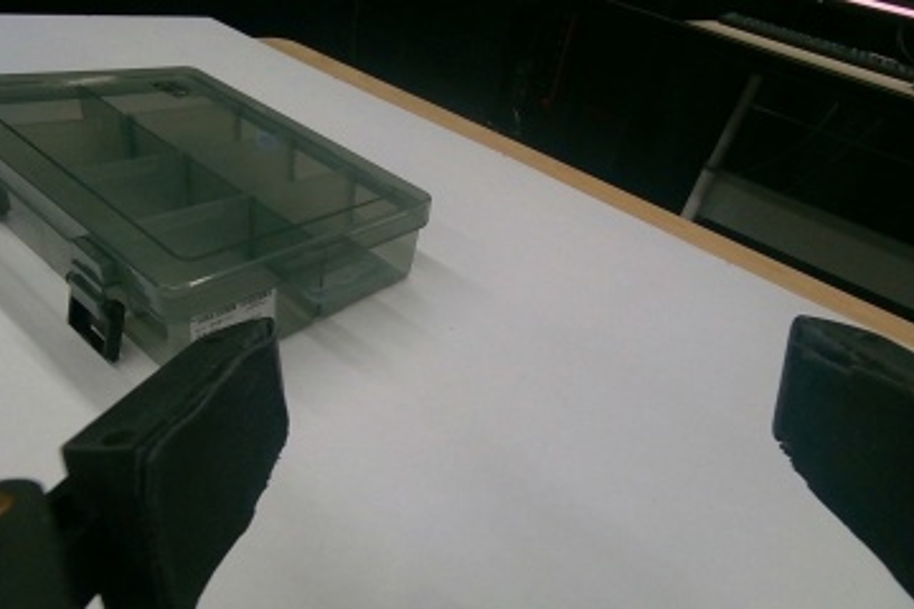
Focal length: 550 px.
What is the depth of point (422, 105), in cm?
59.7
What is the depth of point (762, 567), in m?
0.198
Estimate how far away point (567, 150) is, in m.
1.975
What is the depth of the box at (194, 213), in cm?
23.8
